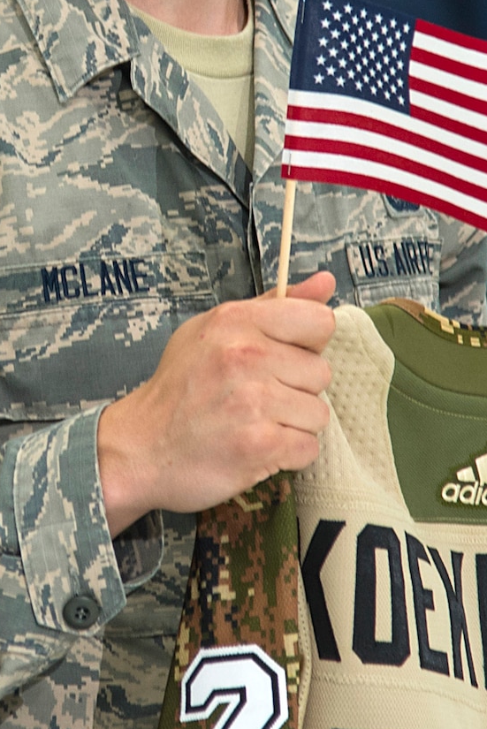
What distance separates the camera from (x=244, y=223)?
324 centimetres

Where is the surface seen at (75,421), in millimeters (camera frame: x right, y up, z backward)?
(-110, -37, -2747)

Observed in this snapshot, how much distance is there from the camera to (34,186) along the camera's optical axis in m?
3.07

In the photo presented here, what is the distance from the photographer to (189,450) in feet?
8.66

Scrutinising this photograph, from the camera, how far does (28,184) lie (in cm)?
307

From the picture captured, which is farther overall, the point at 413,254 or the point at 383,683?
the point at 413,254

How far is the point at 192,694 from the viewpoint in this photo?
2.75 metres

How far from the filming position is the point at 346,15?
2939 mm

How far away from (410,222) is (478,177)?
43 cm

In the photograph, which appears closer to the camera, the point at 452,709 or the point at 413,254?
the point at 452,709

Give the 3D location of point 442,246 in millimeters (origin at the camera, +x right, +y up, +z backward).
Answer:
(171, 102, -3619)

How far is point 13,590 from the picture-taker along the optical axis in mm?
2683

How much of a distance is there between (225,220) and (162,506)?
55 cm

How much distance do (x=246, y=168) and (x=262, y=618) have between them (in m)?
0.60

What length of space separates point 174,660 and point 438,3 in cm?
598

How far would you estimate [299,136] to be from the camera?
288 centimetres

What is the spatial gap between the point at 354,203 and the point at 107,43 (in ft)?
1.12

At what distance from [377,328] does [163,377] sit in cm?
32

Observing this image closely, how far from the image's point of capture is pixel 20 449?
2746 mm

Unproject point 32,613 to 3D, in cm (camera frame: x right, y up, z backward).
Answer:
(-13, -16, -268)

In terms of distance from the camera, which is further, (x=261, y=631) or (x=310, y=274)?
(x=310, y=274)
